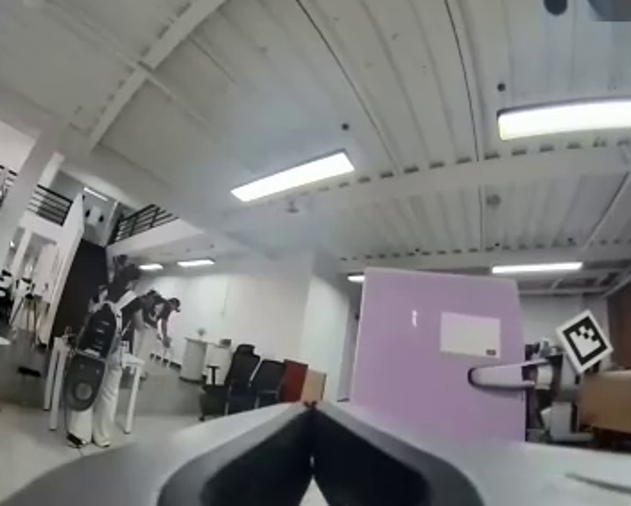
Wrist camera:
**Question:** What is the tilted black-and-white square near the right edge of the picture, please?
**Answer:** A fiducial marker

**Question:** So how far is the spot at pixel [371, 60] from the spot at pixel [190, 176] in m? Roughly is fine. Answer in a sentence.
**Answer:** Measured in 3D, the distance from the spot at pixel [371, 60] to the spot at pixel [190, 176] is 2.4 m.

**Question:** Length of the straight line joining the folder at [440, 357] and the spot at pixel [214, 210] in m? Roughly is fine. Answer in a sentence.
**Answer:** Between the folder at [440, 357] and the spot at pixel [214, 210], the distance is 3.9 m.

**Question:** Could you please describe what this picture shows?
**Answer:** A wide-angle view from a gripper in a white, high-ceilinged indoor space shows a flat purple object up close, with people, chairs and bright ceiling lights in the background.

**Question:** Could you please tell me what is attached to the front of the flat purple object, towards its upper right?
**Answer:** A white label

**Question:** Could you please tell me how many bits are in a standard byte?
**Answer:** Eight bits

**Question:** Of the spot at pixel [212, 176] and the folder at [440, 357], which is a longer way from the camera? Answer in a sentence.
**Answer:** From the camera's viewpoint, the farther of the spot at pixel [212, 176] and the folder at [440, 357] is the spot at pixel [212, 176].

